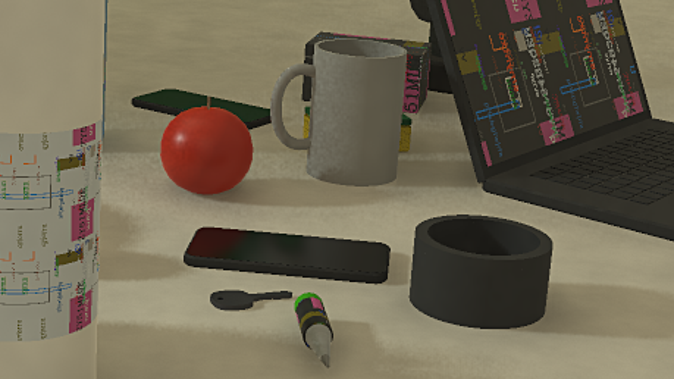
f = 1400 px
Question: is the bottle seen at (19,134) more distant from the lens than the marker seen at (314,325)
Yes or no?
Answer: No.

Question: Does the phone seen at (187,99) appear deeper in the image than the spot at (215,293)? Yes or no?
Answer: Yes.

Question: Along the viewing direction, how far away is the spot at (633,124)? No need to be exact.
Answer: Approximately 57 inches.

Question: Work out how far the spot at (31,335) is from the camera's viewpoint. No need to be exact.
Answer: Approximately 29 inches.

